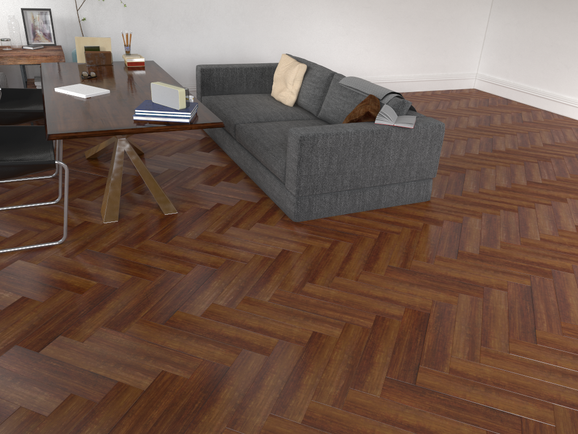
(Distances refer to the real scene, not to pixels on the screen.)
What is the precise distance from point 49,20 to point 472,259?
488 centimetres

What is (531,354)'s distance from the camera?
2.47 meters

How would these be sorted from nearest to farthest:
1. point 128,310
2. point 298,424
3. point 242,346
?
point 298,424 → point 242,346 → point 128,310

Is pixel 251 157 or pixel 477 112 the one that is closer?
pixel 251 157

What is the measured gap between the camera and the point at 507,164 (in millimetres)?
4987

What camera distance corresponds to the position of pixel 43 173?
4.18 metres

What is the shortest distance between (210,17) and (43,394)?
17.1 feet

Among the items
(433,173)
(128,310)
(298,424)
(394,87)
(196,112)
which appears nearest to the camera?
(298,424)

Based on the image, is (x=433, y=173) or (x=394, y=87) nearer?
(x=433, y=173)

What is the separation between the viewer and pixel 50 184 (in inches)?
157

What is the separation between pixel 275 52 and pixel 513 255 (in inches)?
177

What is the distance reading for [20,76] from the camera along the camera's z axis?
5.57m

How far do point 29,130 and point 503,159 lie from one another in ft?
14.1

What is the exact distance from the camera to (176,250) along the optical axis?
10.4 feet

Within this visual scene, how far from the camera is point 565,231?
3.70 m

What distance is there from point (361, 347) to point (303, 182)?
1.40m

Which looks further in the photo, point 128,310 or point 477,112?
point 477,112

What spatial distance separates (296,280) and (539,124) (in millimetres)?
4997

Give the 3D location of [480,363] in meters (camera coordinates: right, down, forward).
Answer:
(0.91, 0.65, 2.39)

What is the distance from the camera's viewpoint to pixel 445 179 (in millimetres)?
4516

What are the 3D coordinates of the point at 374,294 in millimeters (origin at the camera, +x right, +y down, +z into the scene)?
(487, 380, 2852)

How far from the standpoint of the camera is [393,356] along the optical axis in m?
2.40

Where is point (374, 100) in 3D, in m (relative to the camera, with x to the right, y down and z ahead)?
(0.67, -1.00, 3.93)
